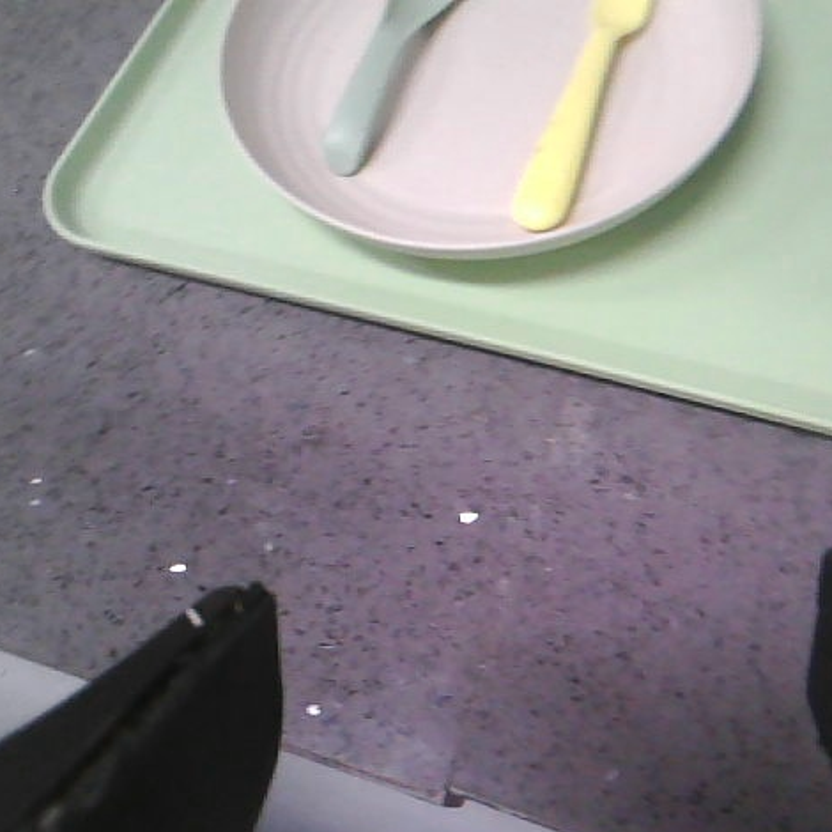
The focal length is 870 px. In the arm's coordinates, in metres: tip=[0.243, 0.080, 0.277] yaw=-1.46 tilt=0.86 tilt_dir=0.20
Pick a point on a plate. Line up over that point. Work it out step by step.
Plate: pixel (431, 195)
Where the gripper would land: (605, 774)
Error right in the image ≈ -0.058 m
Error up in the image ≈ 0.222 m
Image right, in the arm's axes = (cos(yaw), sin(yaw)) = (cos(-1.46), sin(-1.46)) = (0.111, -0.994)
Image up, in the arm's axes = (-sin(yaw), cos(yaw)) = (0.994, 0.111)
Move = error right × image right + error up × image up = -0.058 × (0.111, -0.994) + 0.222 × (0.994, 0.111) = (0.214, 0.082) m
Goal = tip + move = (0.243, 0.080) + (0.214, 0.082) = (0.457, 0.162) m
Length of the move = √(0.214² + 0.082²) = 0.229 m
Lined up to begin with (within 0.02 m)? 0.229 ≥ 0.02, so no
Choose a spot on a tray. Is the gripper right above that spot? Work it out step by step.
Tray: pixel (813, 287)
Where the gripper would land: (605, 774)
Error right in the image ≈ 0.087 m
Error up in the image ≈ 0.163 m
Image right, in the arm's axes = (cos(yaw), sin(yaw)) = (cos(-1.46), sin(-1.46)) = (0.111, -0.994)
Image up, in the arm's axes = (-sin(yaw), cos(yaw)) = (0.994, 0.111)
Move = error right × image right + error up × image up = 0.087 × (0.111, -0.994) + 0.163 × (0.994, 0.111) = (0.172, -0.068) m
Goal = tip + move = (0.243, 0.080) + (0.172, -0.068) = (0.415, 0.012) m
Length of the move = √(0.172² + (-0.068)²) = 0.185 m
Lined up (within 0.02 m)? 0.185 ≥ 0.02, so no
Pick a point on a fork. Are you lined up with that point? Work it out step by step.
Fork: pixel (356, 124)
Where the gripper would land: (605, 774)
Error right in the image ≈ -0.090 m
Error up in the image ≈ 0.258 m
Image right, in the arm's axes = (cos(yaw), sin(yaw)) = (cos(-1.46), sin(-1.46)) = (0.111, -0.994)
Image up, in the arm's axes = (-sin(yaw), cos(yaw)) = (0.994, 0.111)
Move = error right × image right + error up × image up = -0.090 × (0.111, -0.994) + 0.258 × (0.994, 0.111) = (0.246, 0.118) m
Goal = tip + move = (0.243, 0.080) + (0.246, 0.118) = (0.489, 0.198) m
Length of the move = √(0.246² + 0.118²) = 0.273 m
Lined up (within 0.02 m)? 0.273 ≥ 0.02, so no
